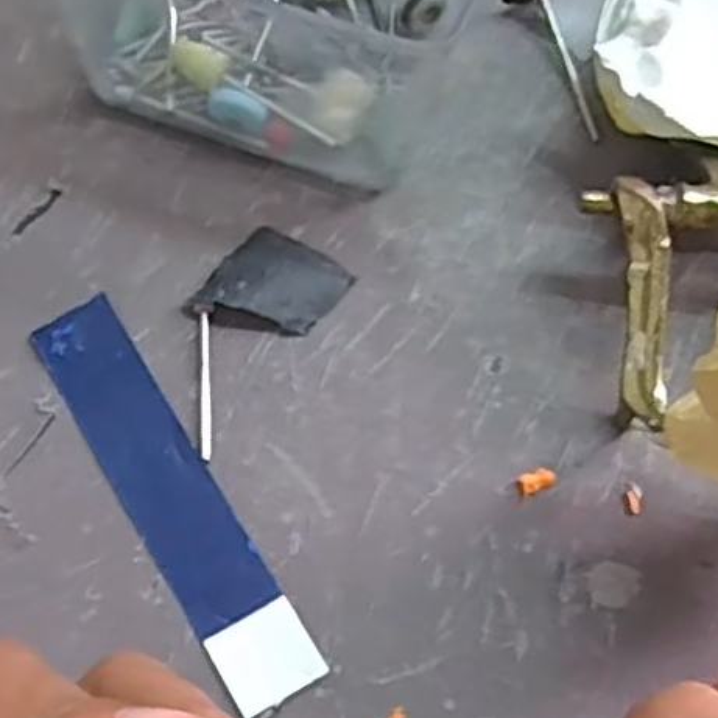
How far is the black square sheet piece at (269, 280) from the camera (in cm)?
23.7
